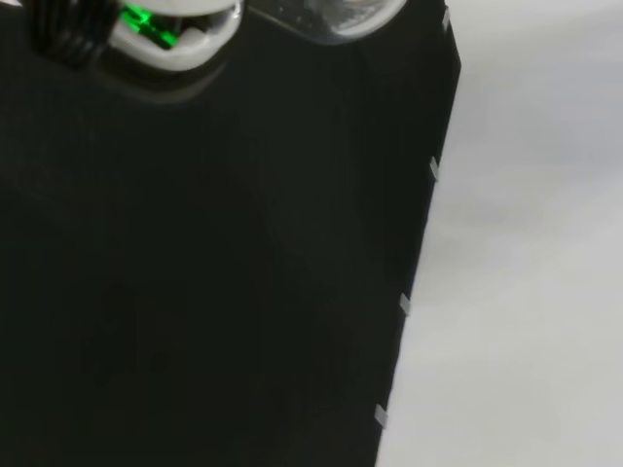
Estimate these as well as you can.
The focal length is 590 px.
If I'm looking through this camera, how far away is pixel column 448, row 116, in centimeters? 108.3cm
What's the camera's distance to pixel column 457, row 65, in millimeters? 1122mm
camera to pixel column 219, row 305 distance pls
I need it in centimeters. 49.7cm
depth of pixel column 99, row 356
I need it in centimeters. 38.8cm
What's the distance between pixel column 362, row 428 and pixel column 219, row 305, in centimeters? 36.0cm
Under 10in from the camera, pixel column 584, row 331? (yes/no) No
